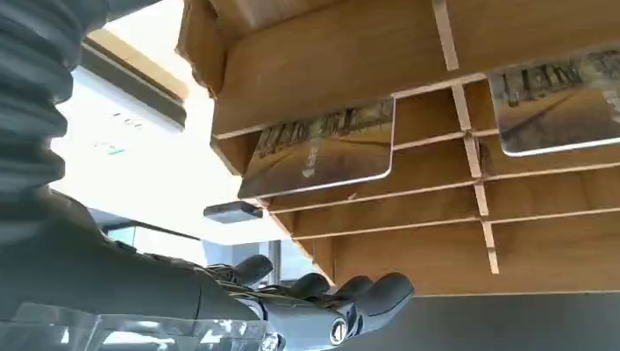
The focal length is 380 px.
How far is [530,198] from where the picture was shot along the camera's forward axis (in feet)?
0.555

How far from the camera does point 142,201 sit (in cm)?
51.5

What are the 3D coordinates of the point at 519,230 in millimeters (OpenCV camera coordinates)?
(120, 31, 212)

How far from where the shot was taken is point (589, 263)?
0.191 metres

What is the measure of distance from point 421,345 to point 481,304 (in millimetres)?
56

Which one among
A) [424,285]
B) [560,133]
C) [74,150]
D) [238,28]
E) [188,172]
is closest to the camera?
[560,133]

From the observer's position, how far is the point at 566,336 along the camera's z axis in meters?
0.256

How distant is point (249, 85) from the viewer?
6.59 inches

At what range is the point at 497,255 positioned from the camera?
0.211 metres

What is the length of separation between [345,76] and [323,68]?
0.47 inches

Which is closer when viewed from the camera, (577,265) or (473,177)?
(473,177)

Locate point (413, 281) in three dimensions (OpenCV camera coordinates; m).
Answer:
(0.062, 0.064, 0.225)

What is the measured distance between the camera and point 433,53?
132mm

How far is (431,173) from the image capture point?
167 millimetres

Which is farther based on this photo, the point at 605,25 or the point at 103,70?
the point at 103,70

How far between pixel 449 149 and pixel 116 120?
8.41 inches

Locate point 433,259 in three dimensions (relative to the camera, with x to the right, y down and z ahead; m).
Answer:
(0.075, 0.051, 0.226)

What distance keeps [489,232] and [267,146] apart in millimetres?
114

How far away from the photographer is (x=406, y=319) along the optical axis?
12.08 inches

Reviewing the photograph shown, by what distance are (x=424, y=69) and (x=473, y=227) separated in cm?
13.0

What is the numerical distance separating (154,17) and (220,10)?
0.060 m

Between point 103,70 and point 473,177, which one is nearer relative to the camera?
point 473,177

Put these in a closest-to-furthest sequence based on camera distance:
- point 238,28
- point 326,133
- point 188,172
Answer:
point 326,133, point 238,28, point 188,172
